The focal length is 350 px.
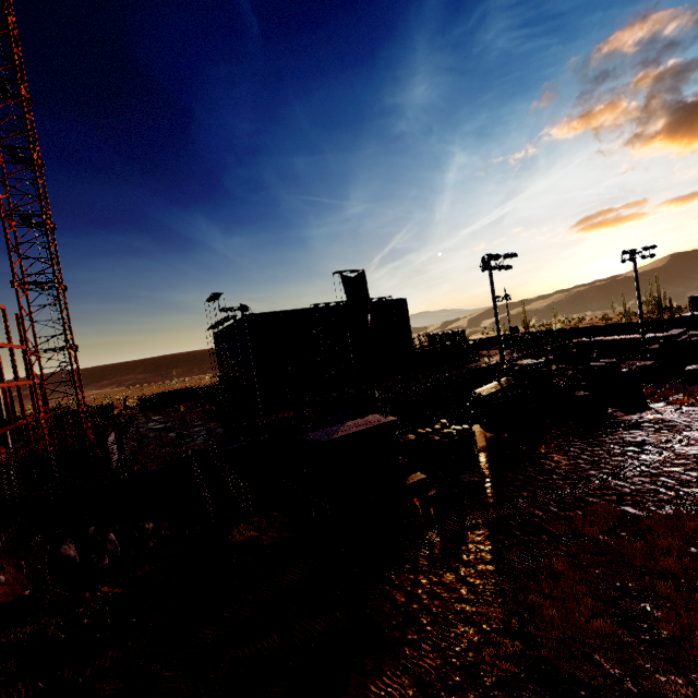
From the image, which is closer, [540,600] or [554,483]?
[540,600]

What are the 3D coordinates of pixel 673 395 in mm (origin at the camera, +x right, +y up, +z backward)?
(21833, -3119, -23484)

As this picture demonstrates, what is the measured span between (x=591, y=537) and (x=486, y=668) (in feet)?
19.2

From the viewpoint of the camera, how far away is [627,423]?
63.7 ft

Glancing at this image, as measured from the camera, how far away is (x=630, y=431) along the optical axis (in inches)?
730

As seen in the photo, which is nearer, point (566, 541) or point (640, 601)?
point (640, 601)

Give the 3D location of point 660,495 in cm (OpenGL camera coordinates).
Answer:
(1108, -522, -1241)

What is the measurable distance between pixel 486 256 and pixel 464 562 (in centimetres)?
1815

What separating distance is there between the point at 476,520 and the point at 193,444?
85.3ft

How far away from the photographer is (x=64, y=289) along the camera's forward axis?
2852 cm

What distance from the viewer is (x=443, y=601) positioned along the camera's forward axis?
9.23 m

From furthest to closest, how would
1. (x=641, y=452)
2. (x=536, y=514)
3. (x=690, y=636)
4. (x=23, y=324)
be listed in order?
(x=23, y=324), (x=641, y=452), (x=536, y=514), (x=690, y=636)

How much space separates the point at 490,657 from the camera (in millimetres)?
7523

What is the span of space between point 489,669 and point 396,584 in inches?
129

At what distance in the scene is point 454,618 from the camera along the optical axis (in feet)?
28.3

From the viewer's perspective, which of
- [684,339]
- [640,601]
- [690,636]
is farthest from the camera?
[684,339]

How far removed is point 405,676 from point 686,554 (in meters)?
8.24

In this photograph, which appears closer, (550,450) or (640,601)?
(640,601)

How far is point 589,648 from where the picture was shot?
24.0 ft

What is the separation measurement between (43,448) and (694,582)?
37649 mm

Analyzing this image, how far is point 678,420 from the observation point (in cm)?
1870

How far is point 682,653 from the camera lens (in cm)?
696

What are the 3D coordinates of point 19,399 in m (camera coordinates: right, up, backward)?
(-34.47, -5.30, -36.47)
